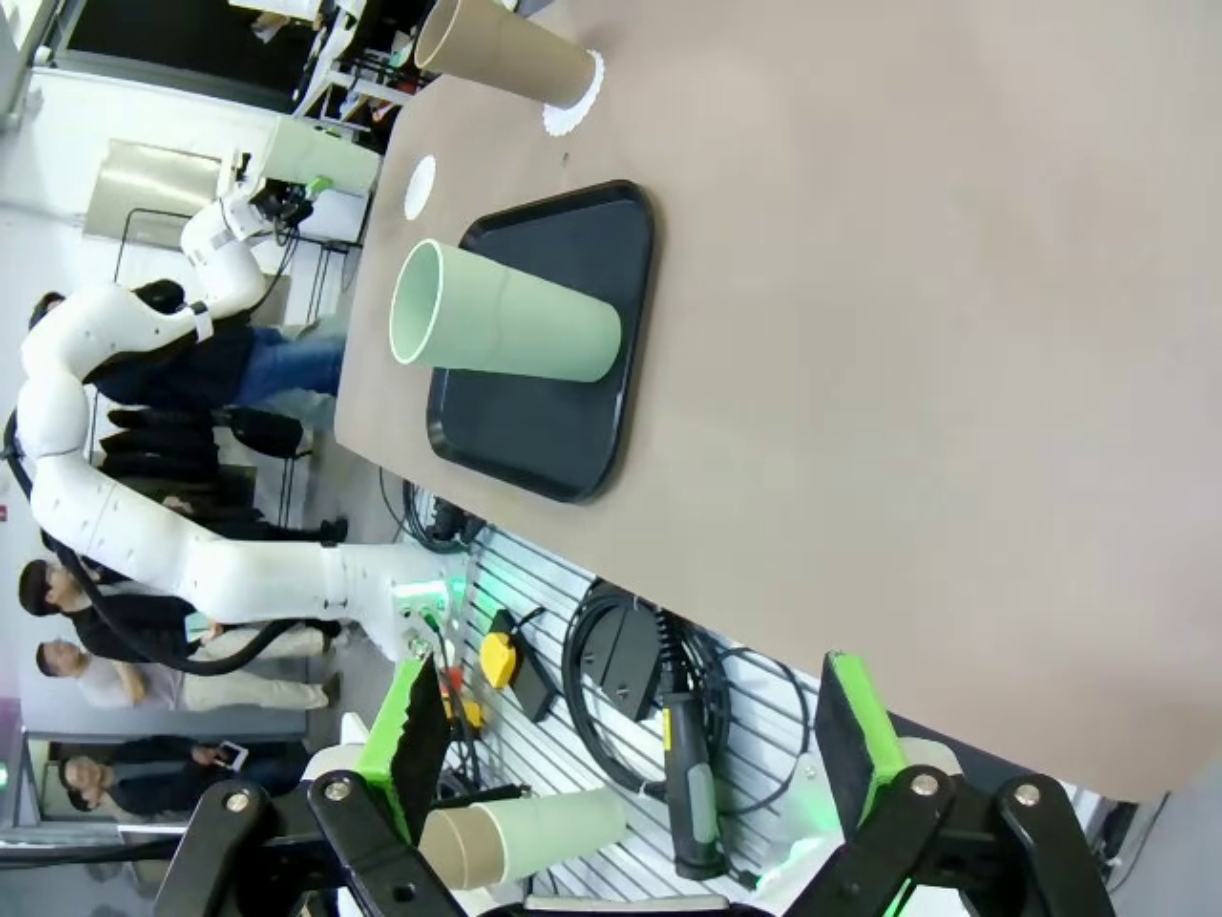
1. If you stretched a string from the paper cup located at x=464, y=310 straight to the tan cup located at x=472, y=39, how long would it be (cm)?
approx. 27.9 centimeters
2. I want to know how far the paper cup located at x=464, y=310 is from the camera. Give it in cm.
approx. 43.0 centimeters
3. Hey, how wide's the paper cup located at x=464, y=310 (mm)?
approx. 74 millimeters
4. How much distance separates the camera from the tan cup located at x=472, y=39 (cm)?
approx. 50.4 centimeters
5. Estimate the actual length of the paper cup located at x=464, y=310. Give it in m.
approx. 0.172 meters
